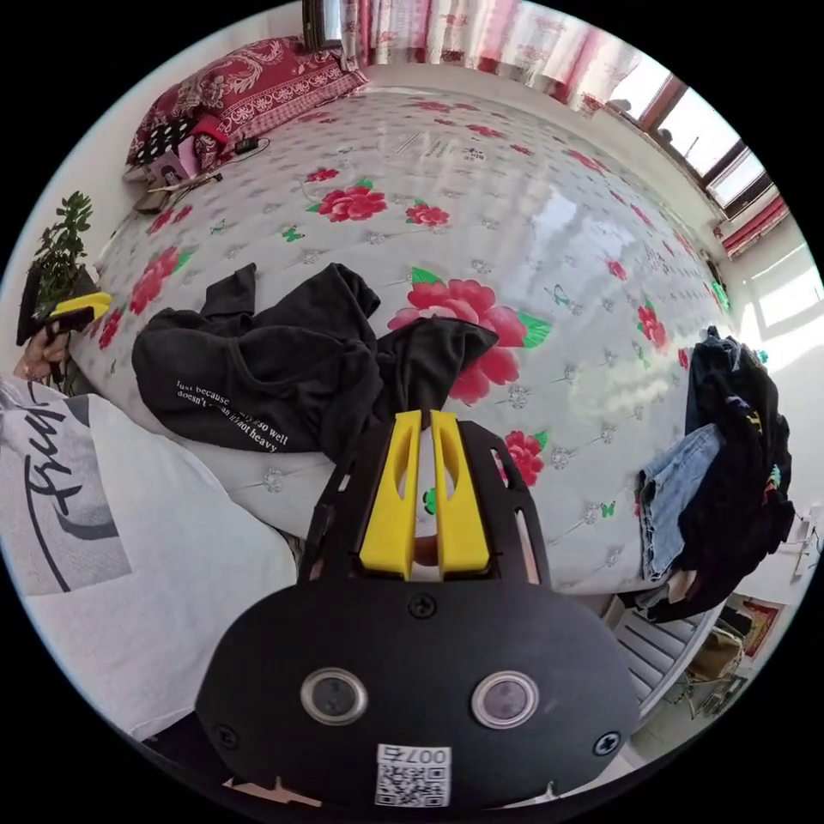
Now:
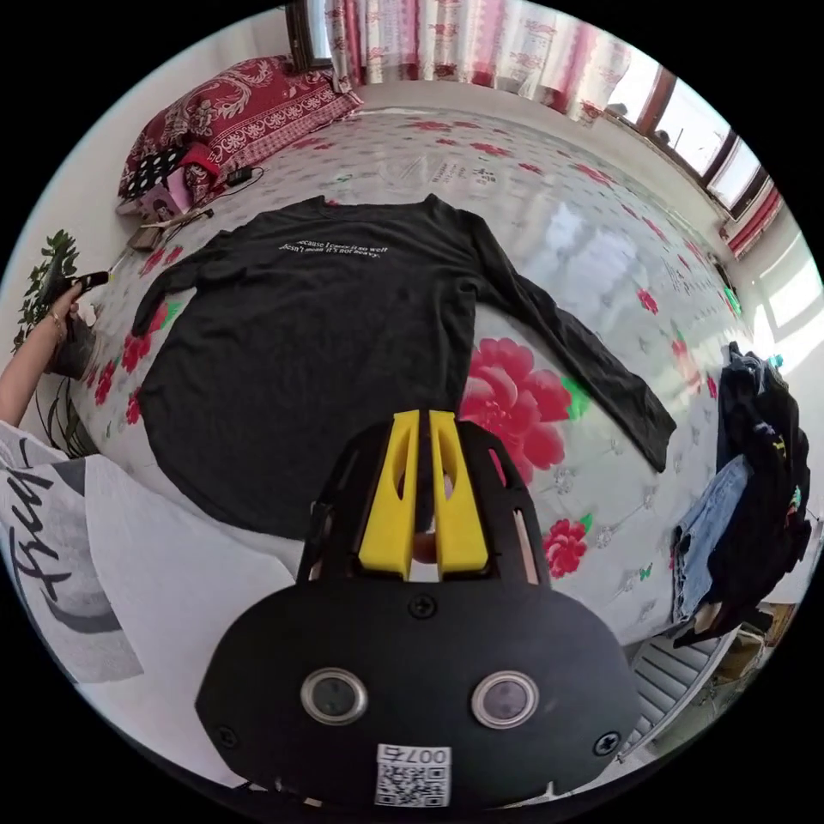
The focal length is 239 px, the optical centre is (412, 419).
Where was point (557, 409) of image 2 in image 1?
[513, 338]
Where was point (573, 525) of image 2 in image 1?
[528, 439]
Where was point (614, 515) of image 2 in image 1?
[571, 440]
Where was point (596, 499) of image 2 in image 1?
[551, 420]
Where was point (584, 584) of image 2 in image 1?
[543, 501]
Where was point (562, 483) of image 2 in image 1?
[517, 398]
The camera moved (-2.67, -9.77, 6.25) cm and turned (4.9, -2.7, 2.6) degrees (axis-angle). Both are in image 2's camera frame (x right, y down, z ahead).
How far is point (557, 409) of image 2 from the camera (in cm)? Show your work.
Match in image 1: (513, 338)
Lens distortion: too large to triangulate
Depth ≈ 30.9 cm
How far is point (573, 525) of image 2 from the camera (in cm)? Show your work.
Match in image 1: (528, 439)
Lens distortion: too large to triangulate
Depth ≈ 27.1 cm
